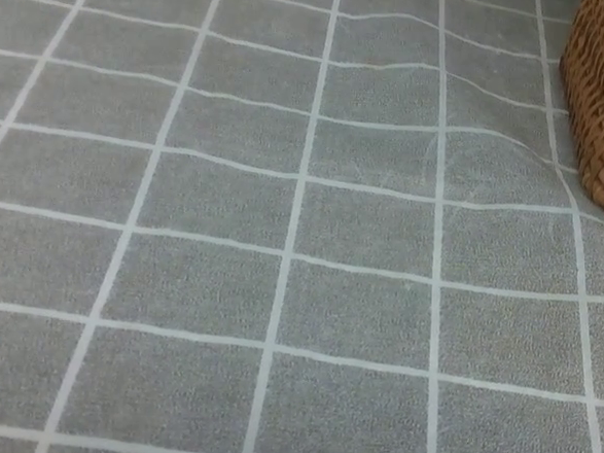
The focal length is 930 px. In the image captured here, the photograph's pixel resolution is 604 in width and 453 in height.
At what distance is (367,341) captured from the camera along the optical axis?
270 millimetres

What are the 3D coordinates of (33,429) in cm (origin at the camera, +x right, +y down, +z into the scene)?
(-6.5, 5.0, 23.5)

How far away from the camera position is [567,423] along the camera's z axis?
0.256m

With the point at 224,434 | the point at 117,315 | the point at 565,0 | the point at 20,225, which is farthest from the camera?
the point at 565,0

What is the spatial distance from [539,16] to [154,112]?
0.200m

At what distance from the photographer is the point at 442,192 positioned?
0.324 meters

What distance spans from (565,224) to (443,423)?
10.0cm

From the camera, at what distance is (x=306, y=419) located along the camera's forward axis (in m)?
0.247

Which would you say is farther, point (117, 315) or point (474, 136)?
point (474, 136)

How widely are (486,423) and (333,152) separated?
0.121 meters

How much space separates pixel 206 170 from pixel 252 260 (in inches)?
1.71

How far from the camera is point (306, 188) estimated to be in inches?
12.48

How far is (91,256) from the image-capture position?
0.280m

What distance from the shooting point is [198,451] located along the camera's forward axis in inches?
9.27

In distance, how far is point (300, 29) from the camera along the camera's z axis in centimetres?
39.3

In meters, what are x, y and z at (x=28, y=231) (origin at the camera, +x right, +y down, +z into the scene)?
(-0.079, 0.002, 0.285)

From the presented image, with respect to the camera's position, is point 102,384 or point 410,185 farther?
point 410,185

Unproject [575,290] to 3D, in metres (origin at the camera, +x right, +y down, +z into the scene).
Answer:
(0.089, 0.021, 0.294)

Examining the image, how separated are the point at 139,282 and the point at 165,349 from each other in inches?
1.01

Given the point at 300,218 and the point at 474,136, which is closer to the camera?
the point at 300,218

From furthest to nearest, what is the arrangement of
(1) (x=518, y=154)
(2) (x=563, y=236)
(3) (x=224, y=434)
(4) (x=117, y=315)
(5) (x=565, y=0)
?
(5) (x=565, y=0) > (1) (x=518, y=154) > (2) (x=563, y=236) > (4) (x=117, y=315) > (3) (x=224, y=434)

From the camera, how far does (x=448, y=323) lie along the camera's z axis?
27.9 cm

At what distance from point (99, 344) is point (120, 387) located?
0.052ft
